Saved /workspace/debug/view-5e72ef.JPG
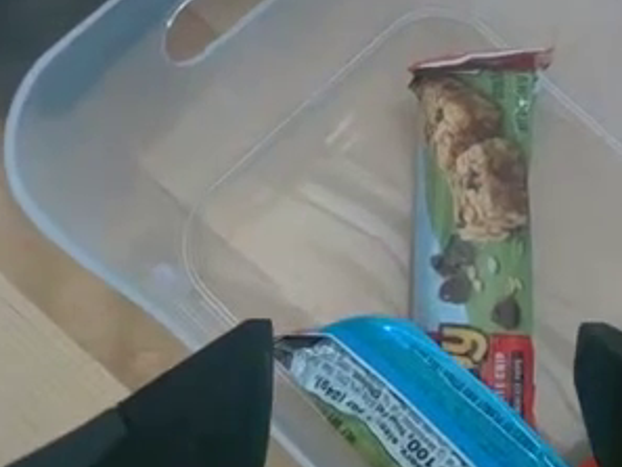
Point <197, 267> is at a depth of 19 cm.
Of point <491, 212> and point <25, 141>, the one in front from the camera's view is point <491, 212>.
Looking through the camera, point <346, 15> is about 21 cm away.
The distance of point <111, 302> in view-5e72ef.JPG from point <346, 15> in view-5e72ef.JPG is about 11 cm.
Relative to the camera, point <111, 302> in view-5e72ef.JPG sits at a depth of 19 cm.
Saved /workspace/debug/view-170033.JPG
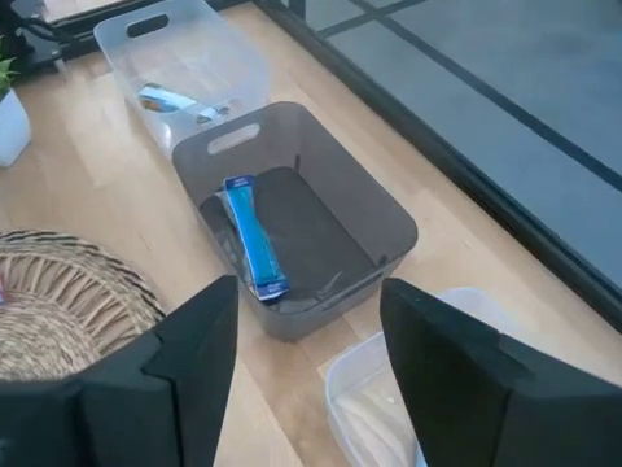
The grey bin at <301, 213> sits 43 cm from the camera.
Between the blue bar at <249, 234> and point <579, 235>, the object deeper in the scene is point <579, 235>.
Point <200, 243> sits 41 cm from the camera.
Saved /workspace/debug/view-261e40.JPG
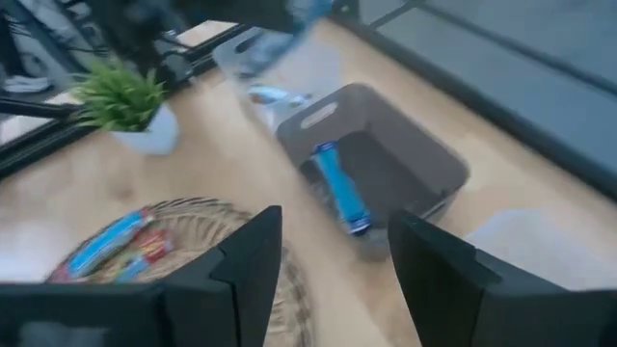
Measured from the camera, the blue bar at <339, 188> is 39 cm away.
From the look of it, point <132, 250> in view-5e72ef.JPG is 20 cm from the camera.
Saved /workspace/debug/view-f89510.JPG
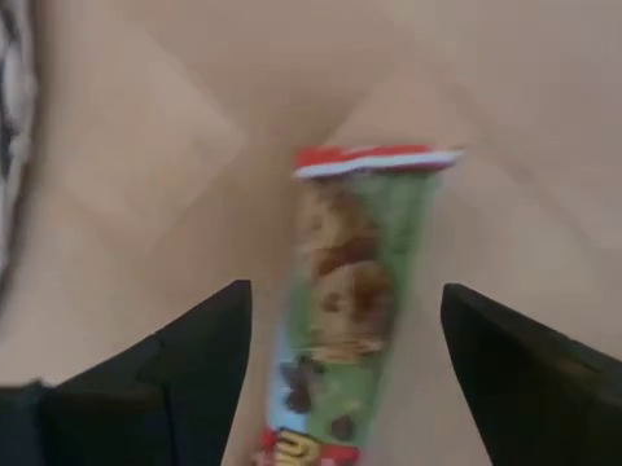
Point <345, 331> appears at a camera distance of 11 cm.
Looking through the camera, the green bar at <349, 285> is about 11 cm away.
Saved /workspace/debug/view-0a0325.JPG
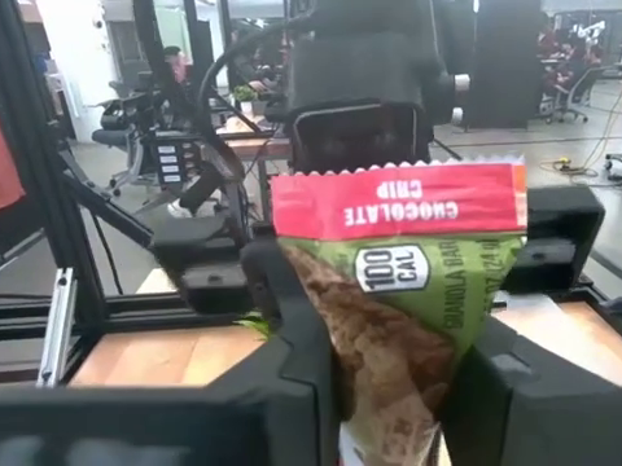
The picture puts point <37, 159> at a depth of 52 cm.
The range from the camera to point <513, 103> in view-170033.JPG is 194 cm.
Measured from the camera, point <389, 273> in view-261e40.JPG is 34 cm away.
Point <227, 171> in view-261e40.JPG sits 47 cm from the camera.
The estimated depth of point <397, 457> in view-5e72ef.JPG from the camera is 14 cm.
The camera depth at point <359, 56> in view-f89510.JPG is 11 cm.
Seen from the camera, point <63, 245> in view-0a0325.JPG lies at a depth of 57 cm.
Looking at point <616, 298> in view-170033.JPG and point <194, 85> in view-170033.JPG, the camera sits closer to point <616, 298> in view-170033.JPG.
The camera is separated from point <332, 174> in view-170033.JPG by 41 cm.
